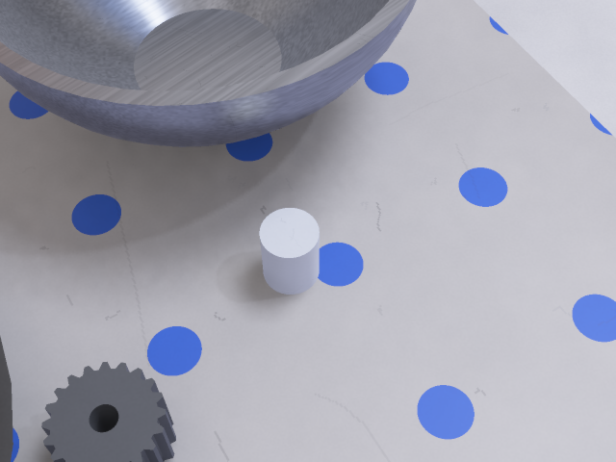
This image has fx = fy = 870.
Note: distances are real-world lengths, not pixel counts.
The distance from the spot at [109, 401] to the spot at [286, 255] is 62 mm.
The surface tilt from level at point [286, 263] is 90°.
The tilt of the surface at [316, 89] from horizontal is 81°.
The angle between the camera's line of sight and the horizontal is 57°.
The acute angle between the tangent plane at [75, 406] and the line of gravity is 90°.
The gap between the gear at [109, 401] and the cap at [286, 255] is 48 mm.
